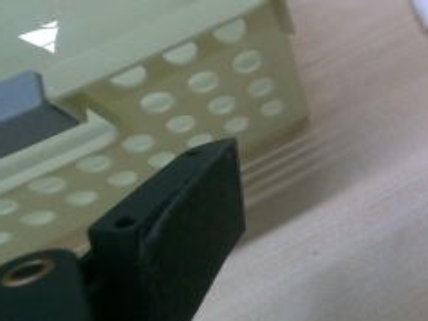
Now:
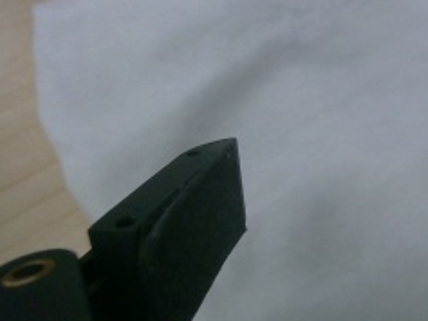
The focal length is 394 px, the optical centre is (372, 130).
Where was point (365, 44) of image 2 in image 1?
out of view
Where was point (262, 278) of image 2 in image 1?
out of view
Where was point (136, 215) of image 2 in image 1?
on the gripper
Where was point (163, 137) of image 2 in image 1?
out of view
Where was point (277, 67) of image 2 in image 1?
out of view
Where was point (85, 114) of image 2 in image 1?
out of view
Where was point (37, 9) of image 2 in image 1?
out of view
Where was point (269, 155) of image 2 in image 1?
out of view
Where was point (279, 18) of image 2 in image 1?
out of view
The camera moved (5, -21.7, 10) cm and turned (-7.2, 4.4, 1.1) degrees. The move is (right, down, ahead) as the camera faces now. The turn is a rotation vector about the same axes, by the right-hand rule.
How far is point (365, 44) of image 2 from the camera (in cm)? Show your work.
Same point in image 1: out of view, so can't triangulate
Estimated depth ~ 15.8 cm
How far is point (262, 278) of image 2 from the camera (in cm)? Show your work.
Same point in image 1: out of view, so can't triangulate
Estimated depth ~ 12.7 cm
